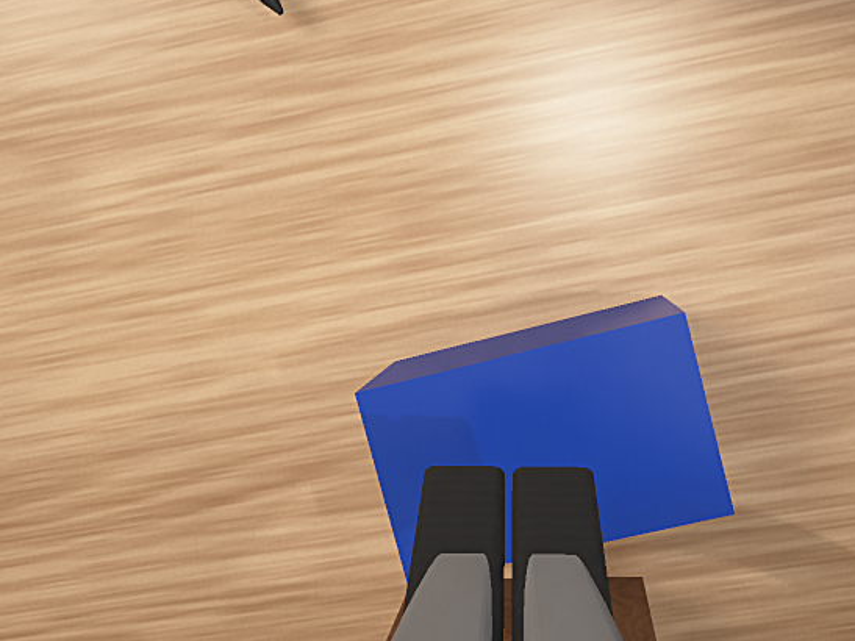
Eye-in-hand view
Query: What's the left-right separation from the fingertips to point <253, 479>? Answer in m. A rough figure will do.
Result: Best guess: 0.05 m to the left.
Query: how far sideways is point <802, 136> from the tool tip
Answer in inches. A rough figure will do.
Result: Estimate: 2 in to the right.
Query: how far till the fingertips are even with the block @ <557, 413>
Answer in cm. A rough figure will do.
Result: About 2 cm, forward only.
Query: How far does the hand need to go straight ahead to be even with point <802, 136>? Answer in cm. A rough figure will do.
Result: Close to 6 cm.
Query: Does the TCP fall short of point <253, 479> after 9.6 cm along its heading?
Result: nope
